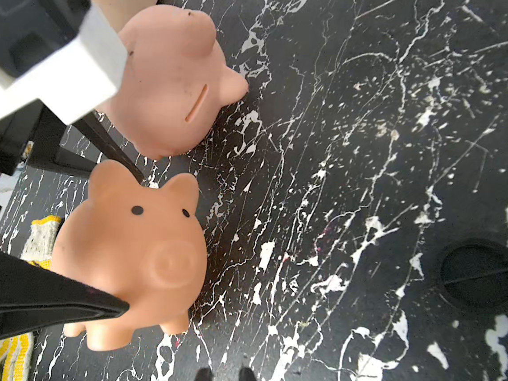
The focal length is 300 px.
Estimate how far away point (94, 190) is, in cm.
18.7
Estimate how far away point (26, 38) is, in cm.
8.5
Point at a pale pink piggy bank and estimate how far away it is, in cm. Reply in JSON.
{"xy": [171, 80], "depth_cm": 22.9}
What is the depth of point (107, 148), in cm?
19.8
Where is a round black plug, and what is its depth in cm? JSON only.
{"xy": [479, 274], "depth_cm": 14.7}
